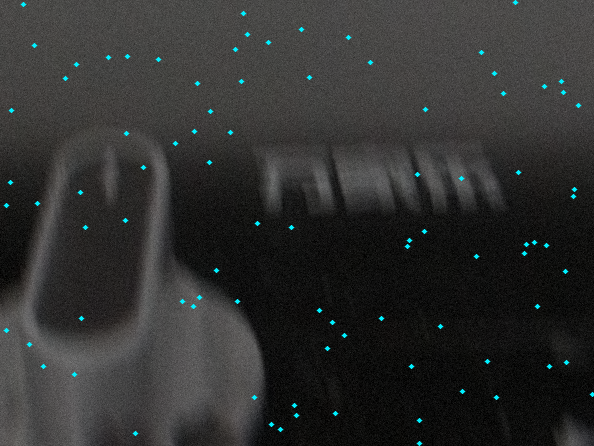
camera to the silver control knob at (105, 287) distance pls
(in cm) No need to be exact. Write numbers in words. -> Fourteen centimetres.
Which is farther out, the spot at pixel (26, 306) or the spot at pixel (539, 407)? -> The spot at pixel (539, 407).
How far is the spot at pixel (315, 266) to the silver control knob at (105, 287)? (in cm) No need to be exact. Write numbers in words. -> Eight centimetres.
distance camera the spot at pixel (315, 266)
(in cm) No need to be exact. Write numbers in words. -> Twenty-two centimetres.
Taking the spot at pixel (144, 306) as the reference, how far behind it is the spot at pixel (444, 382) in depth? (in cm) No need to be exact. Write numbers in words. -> Six centimetres.
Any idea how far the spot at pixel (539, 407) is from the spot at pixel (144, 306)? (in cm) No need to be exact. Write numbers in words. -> Eight centimetres.
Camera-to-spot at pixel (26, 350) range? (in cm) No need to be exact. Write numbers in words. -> Thirteen centimetres.
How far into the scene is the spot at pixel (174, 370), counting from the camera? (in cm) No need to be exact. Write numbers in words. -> Fifteen centimetres.
